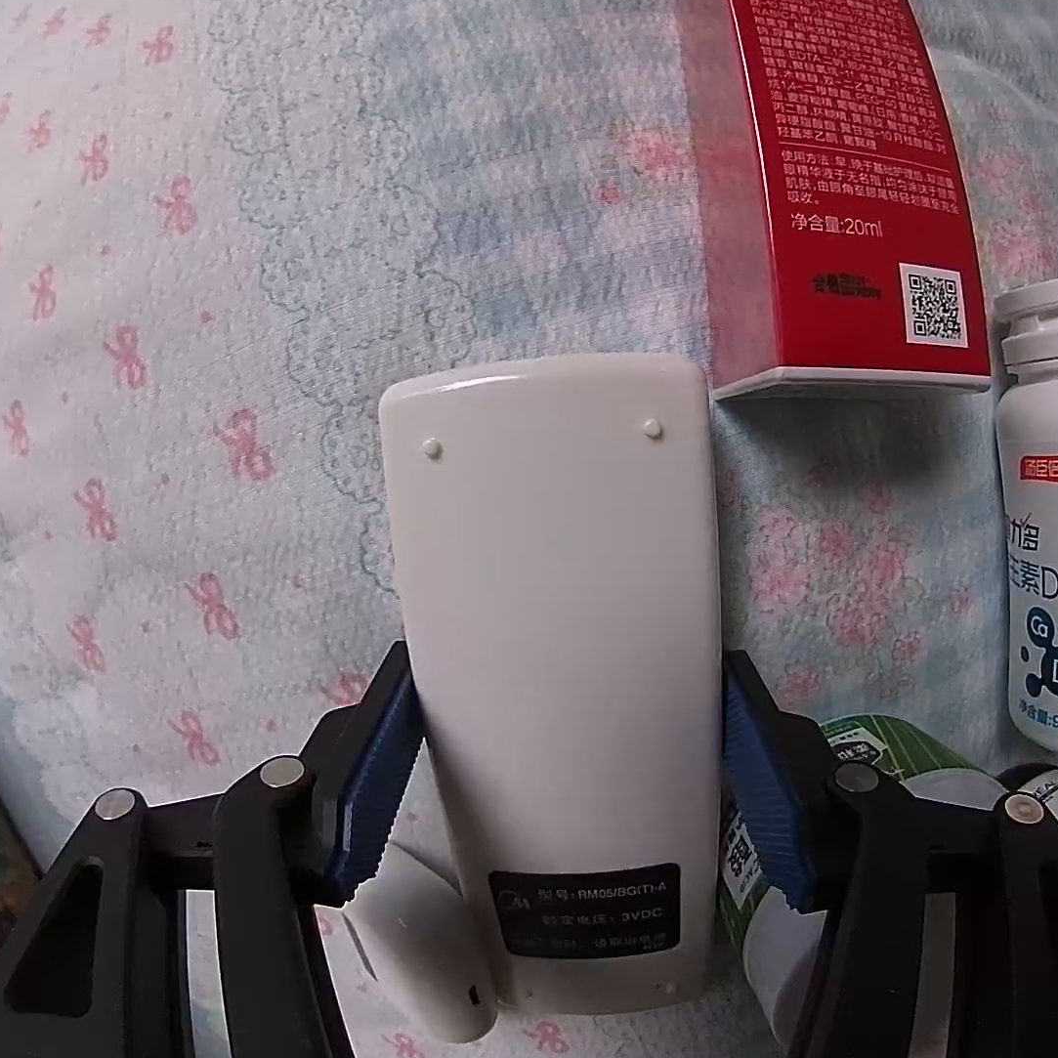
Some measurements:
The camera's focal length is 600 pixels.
[request] Need depth of the small white capsule-shaped case from the camera. Use a full sentence.
[reply] The small white capsule-shaped case sits 11.3 centimetres from the camera.
[request] In the real world, how wide is the white remote? Use a full sentence.
[reply] The white remote is approximately 5.5 centimetres in width.
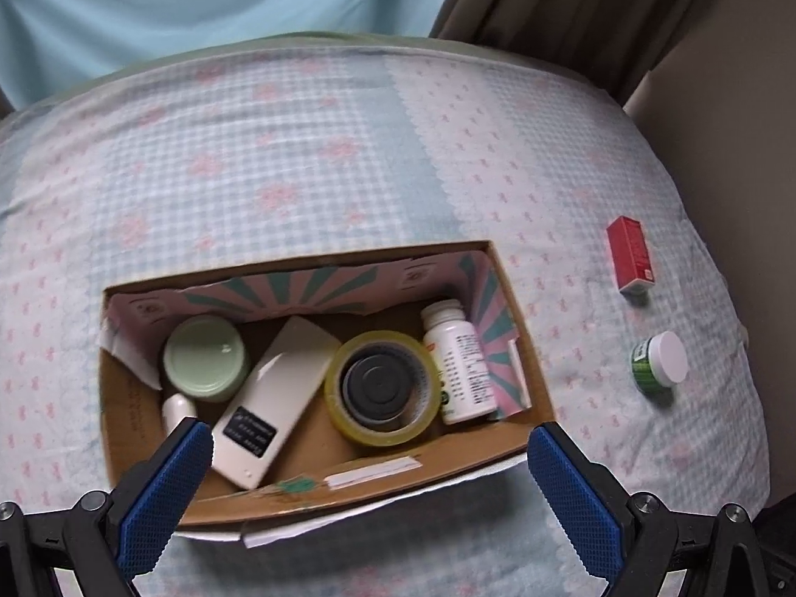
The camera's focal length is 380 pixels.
[request] Need depth of the white lid from the camera. Use a full sentence.
[reply] The white lid sits 35.8 centimetres from the camera.
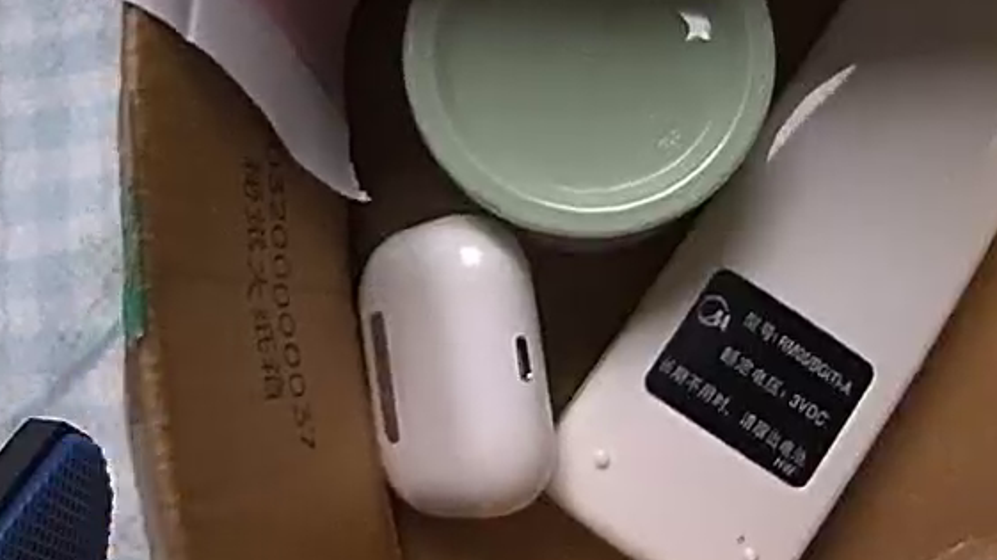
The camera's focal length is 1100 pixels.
[request] Need depth of the white earbud case from the camera. Use a full sentence.
[reply] The white earbud case sits 20.9 centimetres from the camera.
